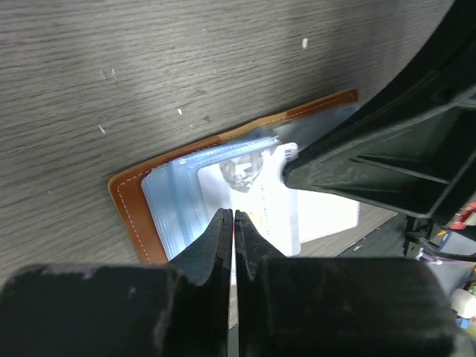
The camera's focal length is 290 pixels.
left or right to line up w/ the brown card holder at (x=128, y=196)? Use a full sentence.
Relative to the gripper, the brown card holder at (x=128, y=196) is on the left.
